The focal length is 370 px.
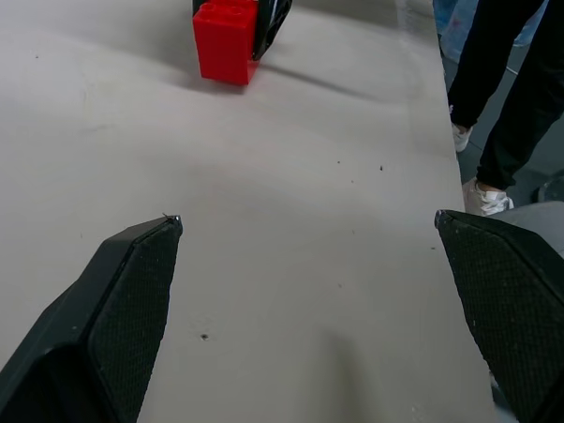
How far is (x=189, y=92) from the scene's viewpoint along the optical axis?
0.764 feet

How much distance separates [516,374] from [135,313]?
0.242ft

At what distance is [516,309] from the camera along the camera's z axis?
70 mm

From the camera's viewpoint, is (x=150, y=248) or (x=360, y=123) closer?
(x=150, y=248)

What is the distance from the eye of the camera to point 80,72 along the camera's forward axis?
24.0cm

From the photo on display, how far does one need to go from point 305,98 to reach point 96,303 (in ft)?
0.669

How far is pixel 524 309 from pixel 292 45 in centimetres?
25.2

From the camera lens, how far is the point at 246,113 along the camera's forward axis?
8.86 inches

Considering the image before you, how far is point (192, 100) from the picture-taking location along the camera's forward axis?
229 mm

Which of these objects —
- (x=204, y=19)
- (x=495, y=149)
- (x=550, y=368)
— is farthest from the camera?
(x=495, y=149)

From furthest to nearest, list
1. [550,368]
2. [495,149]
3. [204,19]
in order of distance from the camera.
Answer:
1. [495,149]
2. [204,19]
3. [550,368]

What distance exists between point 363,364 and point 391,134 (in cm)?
13.9

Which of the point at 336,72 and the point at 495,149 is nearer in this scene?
the point at 336,72

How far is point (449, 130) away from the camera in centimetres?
23.3

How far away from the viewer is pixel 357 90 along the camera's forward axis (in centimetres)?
24.8

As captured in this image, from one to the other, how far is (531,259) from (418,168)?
0.488 feet

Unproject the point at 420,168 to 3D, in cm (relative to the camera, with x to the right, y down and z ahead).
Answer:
(7.9, -2.5, 21.1)

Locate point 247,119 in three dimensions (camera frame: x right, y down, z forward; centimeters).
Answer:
(-2.1, -5.6, 22.2)

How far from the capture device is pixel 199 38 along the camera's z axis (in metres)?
0.202

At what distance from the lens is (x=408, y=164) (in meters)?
0.211

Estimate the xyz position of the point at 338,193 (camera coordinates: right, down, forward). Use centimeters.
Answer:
(2.9, -0.9, 19.3)

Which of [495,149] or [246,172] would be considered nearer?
[246,172]
